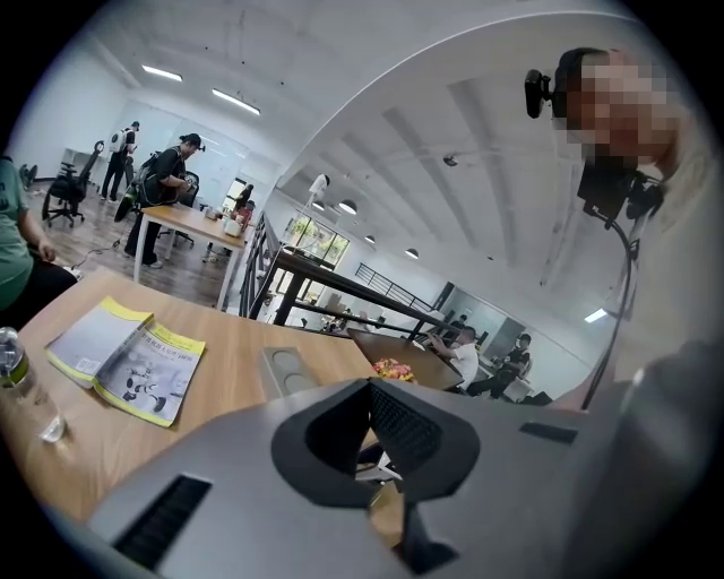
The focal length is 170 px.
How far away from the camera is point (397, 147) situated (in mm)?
2758

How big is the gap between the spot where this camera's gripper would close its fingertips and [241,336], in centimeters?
58.3

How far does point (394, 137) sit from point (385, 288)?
4.796 m

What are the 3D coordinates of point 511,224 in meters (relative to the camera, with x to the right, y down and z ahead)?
(3.101, -1.418, 2.802)

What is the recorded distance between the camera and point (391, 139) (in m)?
2.622

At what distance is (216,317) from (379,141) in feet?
13.103

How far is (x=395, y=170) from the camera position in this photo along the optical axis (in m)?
3.418

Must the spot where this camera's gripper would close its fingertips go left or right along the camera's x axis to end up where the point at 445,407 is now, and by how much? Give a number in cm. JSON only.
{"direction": "right", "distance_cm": 3.0}

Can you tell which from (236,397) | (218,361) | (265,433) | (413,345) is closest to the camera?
(265,433)

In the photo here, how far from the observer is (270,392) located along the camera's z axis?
35.8cm

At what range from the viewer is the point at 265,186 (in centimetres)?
390.6

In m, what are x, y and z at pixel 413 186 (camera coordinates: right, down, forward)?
(1.190, -2.562, 3.673)

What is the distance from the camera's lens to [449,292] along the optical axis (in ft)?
19.011

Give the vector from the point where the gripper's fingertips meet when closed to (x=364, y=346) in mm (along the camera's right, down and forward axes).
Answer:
(-4, 269, 866)

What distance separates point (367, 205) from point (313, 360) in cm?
608.5

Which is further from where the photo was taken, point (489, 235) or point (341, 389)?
point (489, 235)

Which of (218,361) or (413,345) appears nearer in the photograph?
(218,361)

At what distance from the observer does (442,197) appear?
347.6 cm

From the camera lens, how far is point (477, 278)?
5.025 m

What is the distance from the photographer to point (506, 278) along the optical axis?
449.4cm

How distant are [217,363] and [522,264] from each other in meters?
5.874

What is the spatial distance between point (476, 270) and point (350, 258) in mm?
4639

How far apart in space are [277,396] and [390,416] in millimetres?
379

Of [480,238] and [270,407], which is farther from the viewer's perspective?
[480,238]

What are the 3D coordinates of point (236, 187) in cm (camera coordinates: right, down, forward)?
(-337.6, -278.6, 351.0)

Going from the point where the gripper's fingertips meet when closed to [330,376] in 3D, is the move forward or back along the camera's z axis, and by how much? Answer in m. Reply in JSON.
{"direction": "forward", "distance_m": 0.473}

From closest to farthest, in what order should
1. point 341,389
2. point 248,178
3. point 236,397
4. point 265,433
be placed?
point 265,433 → point 341,389 → point 236,397 → point 248,178
